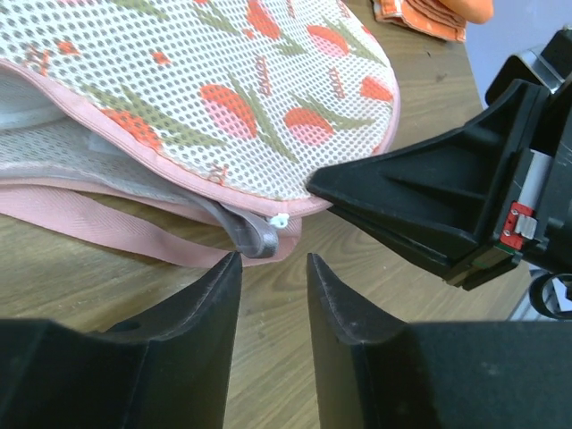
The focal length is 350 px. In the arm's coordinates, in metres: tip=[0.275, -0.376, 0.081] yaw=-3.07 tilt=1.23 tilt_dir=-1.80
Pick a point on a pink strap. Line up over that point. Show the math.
Pink strap: pixel (60, 210)
Spot straight below the gripper: (273, 262)
Offset right in the picture ≈ -0.074 m
Offset up in the picture ≈ 0.023 m
Picture right, in the arm's axes = (cos(yaw), sin(yaw)) = (cos(-3.07), sin(-3.07)) = (-0.997, -0.072)
Picture up, in the arm's axes = (-sin(yaw), cos(yaw)) = (0.072, -0.997)
Move = offset right × picture right + offset up × picture up = -0.074 × (-0.997, -0.072) + 0.023 × (0.072, -0.997) = (0.075, -0.018) m
Target = tip + move = (0.275, -0.376) + (0.075, -0.018) = (0.350, -0.394) m
Distance to move = √(0.075² + (-0.018)²) = 0.077 m
Lined up before the move (within 0.02 m)? 0.077 ≥ 0.02, so no
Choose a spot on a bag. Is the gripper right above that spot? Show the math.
Bag: pixel (199, 111)
Spot straight below the gripper: (273, 262)
Offset right in the picture ≈ -0.037 m
Offset up in the picture ≈ 0.059 m
Picture right, in the arm's axes = (cos(yaw), sin(yaw)) = (cos(-3.07), sin(-3.07)) = (-0.997, -0.072)
Picture up, in the arm's axes = (-sin(yaw), cos(yaw)) = (0.072, -0.997)
Move = offset right × picture right + offset up × picture up = -0.037 × (-0.997, -0.072) + 0.059 × (0.072, -0.997) = (0.041, -0.056) m
Target = tip + move = (0.275, -0.376) + (0.041, -0.056) = (0.316, -0.432) m
Distance to move = √(0.041² + (-0.056)²) = 0.069 m
Lined up (within 0.02 m)? 0.069 ≥ 0.02, so no
